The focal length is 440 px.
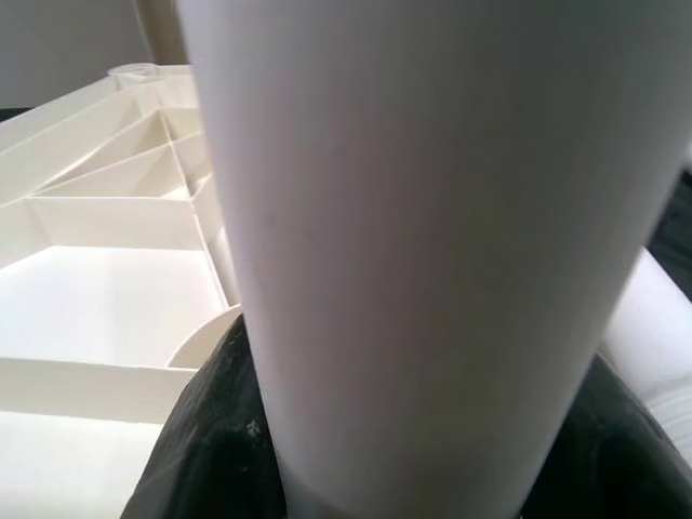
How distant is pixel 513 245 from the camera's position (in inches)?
1.90

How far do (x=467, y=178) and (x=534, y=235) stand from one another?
0.034 feet

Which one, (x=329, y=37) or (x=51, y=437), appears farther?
(x=51, y=437)

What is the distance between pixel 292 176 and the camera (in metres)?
0.05

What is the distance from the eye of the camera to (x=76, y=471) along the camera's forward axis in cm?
15.1

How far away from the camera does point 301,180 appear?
4.9 cm

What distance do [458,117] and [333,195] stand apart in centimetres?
1.5

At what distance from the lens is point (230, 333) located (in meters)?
0.07

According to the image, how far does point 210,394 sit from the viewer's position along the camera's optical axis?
0.06m

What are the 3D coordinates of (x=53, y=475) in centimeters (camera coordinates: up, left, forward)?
(-7.7, 10.2, 15.1)

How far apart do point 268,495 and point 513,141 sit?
0.177 ft

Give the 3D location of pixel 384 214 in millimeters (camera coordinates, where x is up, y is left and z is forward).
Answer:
(4, -4, 48)

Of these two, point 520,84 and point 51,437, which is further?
point 51,437

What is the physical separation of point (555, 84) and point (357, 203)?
0.02 metres

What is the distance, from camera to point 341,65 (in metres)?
0.04

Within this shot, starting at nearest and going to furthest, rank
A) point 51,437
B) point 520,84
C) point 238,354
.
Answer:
point 520,84
point 238,354
point 51,437

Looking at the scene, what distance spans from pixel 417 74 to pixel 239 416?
4.7 cm

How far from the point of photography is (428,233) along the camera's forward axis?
0.05 m

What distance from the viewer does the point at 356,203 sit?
48mm

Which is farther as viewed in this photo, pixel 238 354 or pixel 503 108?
pixel 238 354

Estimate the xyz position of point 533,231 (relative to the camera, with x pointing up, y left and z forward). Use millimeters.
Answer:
(2, -20, 48)

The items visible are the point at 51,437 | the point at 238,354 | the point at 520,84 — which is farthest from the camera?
the point at 51,437

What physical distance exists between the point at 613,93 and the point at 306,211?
0.03 metres
